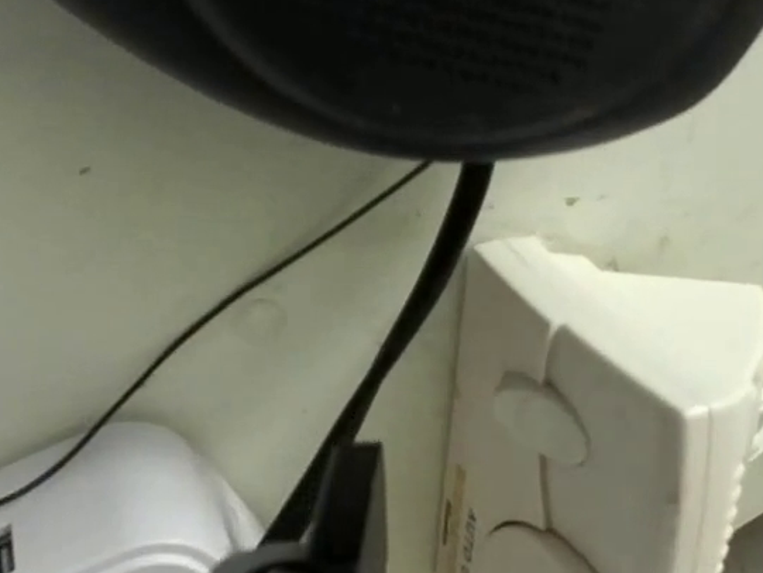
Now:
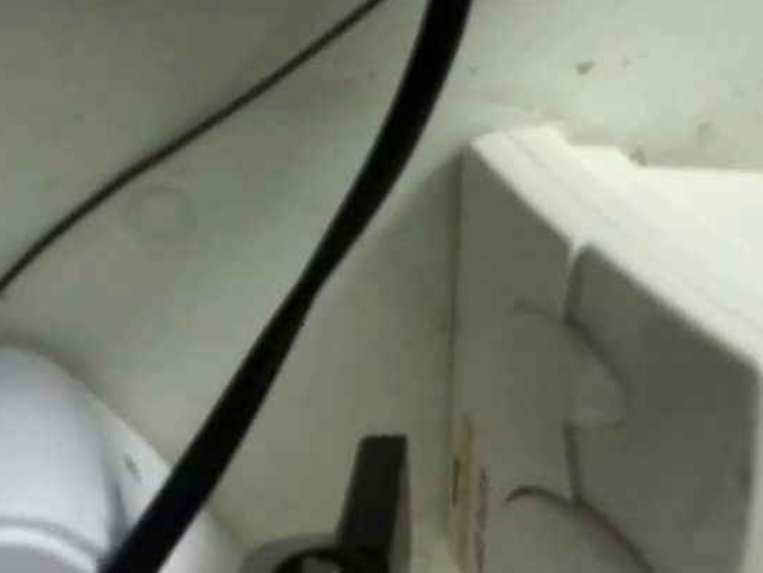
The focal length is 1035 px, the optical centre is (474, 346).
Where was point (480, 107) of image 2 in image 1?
[492, 229]
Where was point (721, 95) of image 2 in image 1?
[675, 217]
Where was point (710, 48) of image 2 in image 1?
[665, 184]
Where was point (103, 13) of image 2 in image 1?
[231, 181]
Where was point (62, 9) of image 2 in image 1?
[204, 179]
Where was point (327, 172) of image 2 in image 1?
[382, 285]
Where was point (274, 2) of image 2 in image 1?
[349, 167]
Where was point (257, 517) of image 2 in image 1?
hidden
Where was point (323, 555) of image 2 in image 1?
on the gripper
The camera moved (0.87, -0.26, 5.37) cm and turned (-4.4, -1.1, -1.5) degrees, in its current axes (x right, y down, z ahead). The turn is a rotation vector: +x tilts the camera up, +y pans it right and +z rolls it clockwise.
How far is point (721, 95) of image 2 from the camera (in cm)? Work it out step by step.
Same point in image 1: (675, 217)
Lens distortion: small
Corrected for the turn = (675, 217) rotated by (4.4, 1.1, 1.5) degrees = (703, 140)
Parallax in y = 140 - 95 = 45 px
Pixels from centre = 140 - 346 = -206 px
Depth = (focal length * move down - pixels from centre * move ahead) / parallax = (1035 * (-0.26) - (-206) * 5.37) / 45 = (-269.1 - (-1106.22)) / 45 = 837.12 / 45 = 18.6 cm
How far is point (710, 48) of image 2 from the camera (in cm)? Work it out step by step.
Same point in image 1: (665, 184)
Lens distortion: small
Corrected for the turn = (665, 184) rotated by (4.4, 1.1, 1.5) degrees = (694, 106)
Parallax in y = 106 - 48 = 58 px
Pixels from centre = 106 - 346 = -240 px
Depth = (focal length * move down - pixels from centre * move ahead) / parallax = (1035 * (-0.26) - (-240) * 5.37) / 58 = (-269.1 - (-1288.8)) / 58 = 1019.7 / 58 = 17.6 cm
